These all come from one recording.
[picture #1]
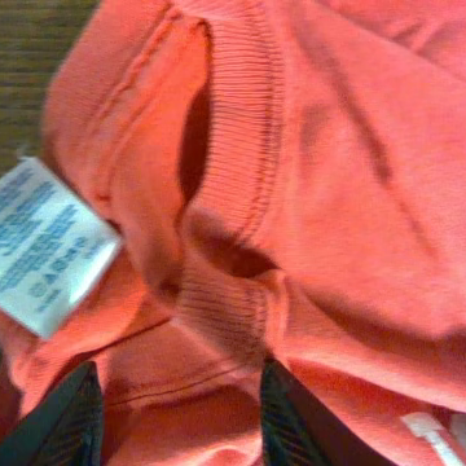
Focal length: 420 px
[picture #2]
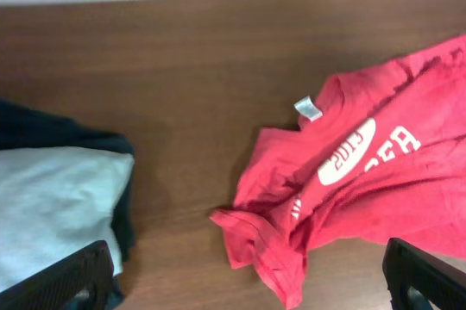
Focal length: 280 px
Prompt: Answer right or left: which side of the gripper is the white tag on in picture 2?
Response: Right.

